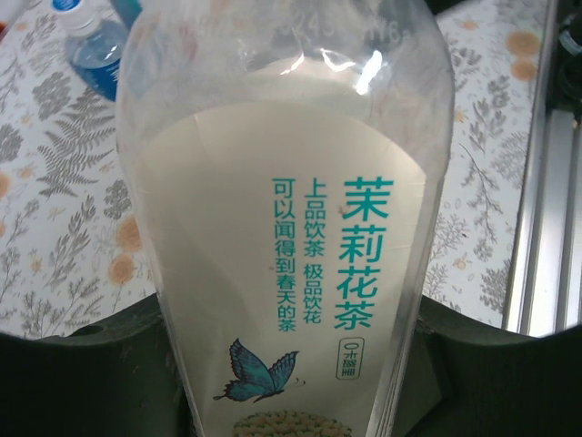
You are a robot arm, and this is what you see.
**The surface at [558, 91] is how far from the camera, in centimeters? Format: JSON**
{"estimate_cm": 39.5}

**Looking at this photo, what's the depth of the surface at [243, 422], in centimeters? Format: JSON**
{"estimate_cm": 7.8}

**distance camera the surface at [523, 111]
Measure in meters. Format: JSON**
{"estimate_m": 0.397}

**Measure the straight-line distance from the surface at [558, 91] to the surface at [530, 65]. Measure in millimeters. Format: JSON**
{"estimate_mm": 48}

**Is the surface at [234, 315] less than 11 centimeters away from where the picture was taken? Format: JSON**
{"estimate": true}

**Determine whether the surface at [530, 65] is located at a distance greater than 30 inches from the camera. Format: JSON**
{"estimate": false}

